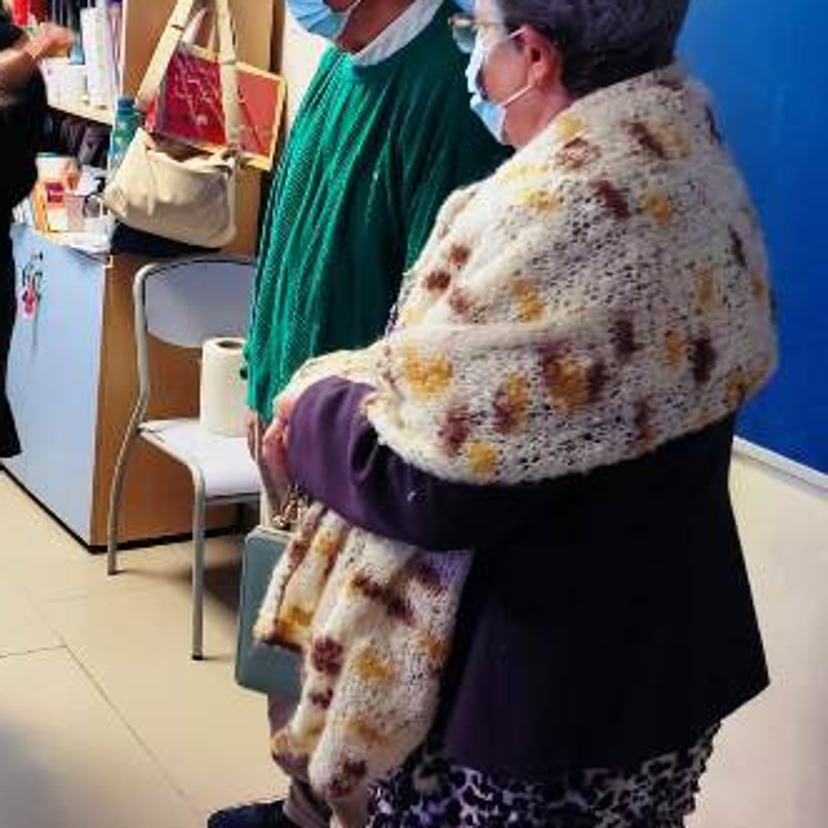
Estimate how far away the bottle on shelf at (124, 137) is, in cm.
333.2
